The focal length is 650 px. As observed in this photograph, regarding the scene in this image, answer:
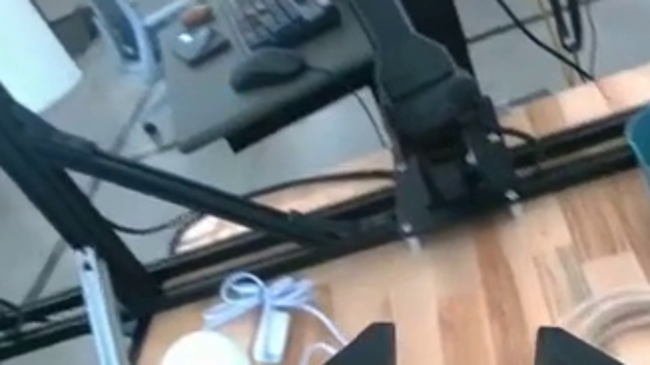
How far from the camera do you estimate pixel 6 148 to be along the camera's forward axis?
0.616m

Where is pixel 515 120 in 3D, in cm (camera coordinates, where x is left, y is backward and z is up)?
(-22.2, -73.8, 7.2)

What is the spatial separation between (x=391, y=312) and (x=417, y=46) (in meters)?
0.239

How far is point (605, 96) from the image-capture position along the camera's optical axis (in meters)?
0.701

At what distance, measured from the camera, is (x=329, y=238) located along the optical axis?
2.173ft

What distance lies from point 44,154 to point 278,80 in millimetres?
368

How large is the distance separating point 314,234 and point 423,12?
1.241 feet

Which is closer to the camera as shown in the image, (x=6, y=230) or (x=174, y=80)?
(x=174, y=80)

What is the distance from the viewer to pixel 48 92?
4.121 meters

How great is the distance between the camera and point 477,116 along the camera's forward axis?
0.627m

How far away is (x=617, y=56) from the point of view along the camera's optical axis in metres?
2.423

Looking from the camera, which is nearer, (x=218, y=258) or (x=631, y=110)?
(x=631, y=110)

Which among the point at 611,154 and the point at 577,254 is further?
the point at 611,154

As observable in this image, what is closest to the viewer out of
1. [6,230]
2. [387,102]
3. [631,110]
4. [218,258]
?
[387,102]

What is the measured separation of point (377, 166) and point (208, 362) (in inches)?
16.02

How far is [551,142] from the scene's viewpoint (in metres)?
0.650

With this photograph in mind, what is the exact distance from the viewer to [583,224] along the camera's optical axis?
0.564 meters

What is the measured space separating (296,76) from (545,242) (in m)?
0.463

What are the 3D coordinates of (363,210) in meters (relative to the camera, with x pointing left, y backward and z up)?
(-0.044, -0.696, -0.031)

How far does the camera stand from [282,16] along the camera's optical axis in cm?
104.8

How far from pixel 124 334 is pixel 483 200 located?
16.03 inches

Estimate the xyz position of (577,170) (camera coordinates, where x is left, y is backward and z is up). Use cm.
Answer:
(-24.6, -60.9, 1.2)

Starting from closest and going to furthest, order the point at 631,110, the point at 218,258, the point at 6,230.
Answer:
the point at 631,110 → the point at 218,258 → the point at 6,230
